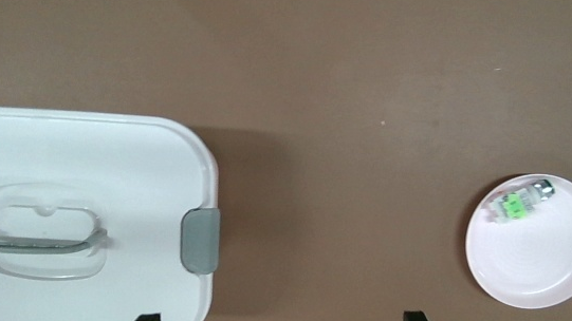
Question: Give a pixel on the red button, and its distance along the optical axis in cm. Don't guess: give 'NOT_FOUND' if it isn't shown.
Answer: NOT_FOUND

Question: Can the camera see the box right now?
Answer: yes

